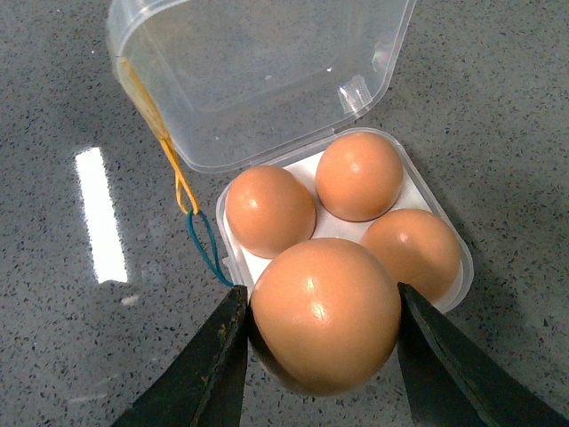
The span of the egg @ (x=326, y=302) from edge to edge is 3.9 centimeters.
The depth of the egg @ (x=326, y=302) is 8.3 centimeters.
